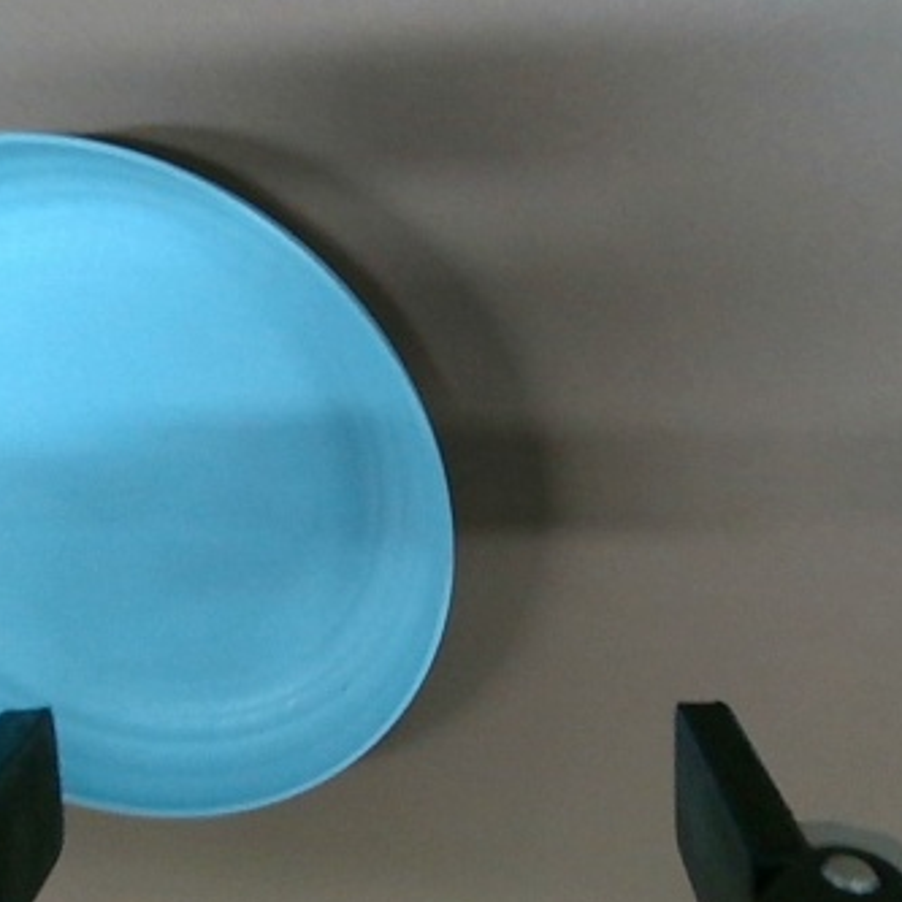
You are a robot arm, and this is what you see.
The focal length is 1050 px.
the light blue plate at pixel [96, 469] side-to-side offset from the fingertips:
8.5 cm left
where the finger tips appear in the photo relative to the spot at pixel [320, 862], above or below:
above
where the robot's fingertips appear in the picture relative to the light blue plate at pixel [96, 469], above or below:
below
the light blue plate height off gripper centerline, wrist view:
0.7 cm up
